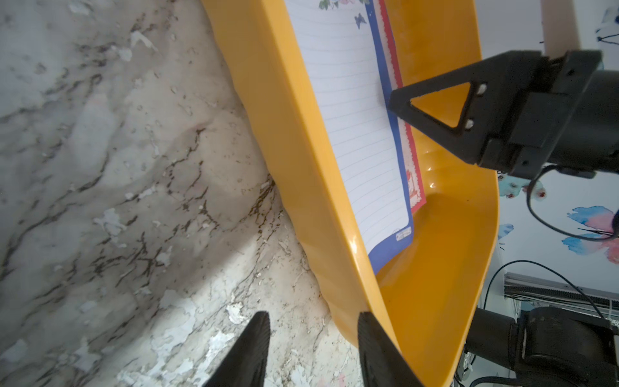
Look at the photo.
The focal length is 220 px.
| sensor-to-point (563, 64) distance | 110 mm |
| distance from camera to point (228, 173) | 125 mm |
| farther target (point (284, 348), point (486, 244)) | Point (486, 244) |
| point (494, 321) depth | 305 mm |
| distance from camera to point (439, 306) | 184 mm |
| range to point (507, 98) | 128 mm |
